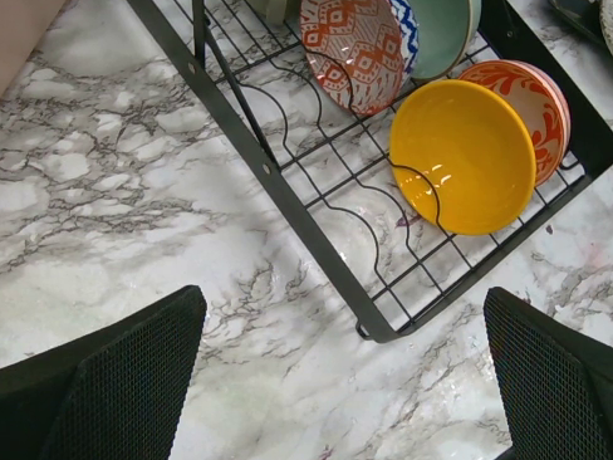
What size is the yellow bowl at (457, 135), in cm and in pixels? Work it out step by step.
Real size ≈ 12.3 cm
Opposite edges: (462, 81), (462, 233)
Size in pixels = 233 - 81 = 152 px
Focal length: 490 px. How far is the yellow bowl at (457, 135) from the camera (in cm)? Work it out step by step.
Depth = focal length · real size / size in pixels = 490 · 12.3 / 152 = 39.7 cm
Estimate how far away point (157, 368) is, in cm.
11.6
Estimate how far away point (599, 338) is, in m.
0.459
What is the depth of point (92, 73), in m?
0.397
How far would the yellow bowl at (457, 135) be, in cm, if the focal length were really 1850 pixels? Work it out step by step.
Depth = focal length · real size / size in pixels = 1850 · 12.3 / 152 = 149.7 cm
